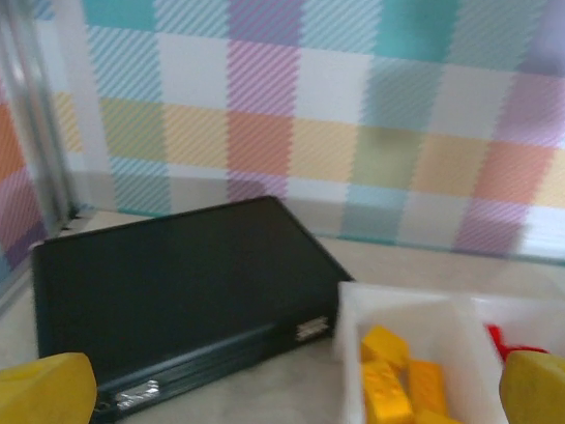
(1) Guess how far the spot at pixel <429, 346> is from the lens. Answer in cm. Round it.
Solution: 42 cm
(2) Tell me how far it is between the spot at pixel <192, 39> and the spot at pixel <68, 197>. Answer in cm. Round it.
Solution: 31 cm
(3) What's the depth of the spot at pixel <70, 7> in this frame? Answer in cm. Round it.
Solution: 49 cm
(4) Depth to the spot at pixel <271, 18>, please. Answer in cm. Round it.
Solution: 48 cm
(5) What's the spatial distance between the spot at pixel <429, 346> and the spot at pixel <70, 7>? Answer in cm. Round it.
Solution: 57 cm
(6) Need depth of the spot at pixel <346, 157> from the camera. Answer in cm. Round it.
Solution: 56 cm
